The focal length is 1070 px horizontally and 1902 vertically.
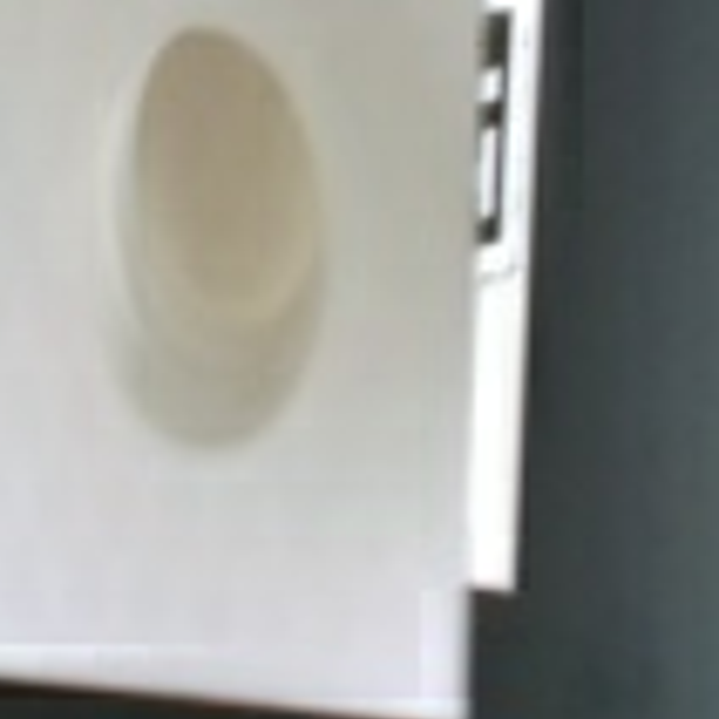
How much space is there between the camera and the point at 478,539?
18.1cm

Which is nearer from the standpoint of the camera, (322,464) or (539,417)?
(322,464)

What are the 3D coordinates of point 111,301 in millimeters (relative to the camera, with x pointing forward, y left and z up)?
(112, 26, 3)

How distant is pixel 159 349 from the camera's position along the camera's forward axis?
11.9 cm

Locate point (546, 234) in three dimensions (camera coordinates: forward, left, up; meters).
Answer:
(0.173, -0.030, 0.011)

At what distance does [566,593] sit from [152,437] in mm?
94

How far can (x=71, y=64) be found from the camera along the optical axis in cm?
10.4

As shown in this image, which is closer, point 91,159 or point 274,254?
point 91,159

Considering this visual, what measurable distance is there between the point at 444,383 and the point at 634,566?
0.278ft

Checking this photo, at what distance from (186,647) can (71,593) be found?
0.012 metres

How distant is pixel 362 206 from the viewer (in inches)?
4.18

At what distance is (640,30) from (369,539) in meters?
0.082

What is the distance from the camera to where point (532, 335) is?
176 millimetres

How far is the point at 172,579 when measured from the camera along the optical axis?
112 mm

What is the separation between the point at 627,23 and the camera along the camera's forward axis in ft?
0.551

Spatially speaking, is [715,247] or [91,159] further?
[715,247]

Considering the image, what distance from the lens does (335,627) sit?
113mm

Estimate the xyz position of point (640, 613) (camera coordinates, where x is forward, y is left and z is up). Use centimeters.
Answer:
(18.4, -4.7, -2.4)

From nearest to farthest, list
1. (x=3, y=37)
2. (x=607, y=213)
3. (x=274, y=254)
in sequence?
1. (x=3, y=37)
2. (x=274, y=254)
3. (x=607, y=213)

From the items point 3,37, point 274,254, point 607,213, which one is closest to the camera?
point 3,37

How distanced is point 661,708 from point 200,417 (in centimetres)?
10.4

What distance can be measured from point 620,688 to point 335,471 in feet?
0.304

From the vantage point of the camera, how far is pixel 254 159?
12.8 centimetres
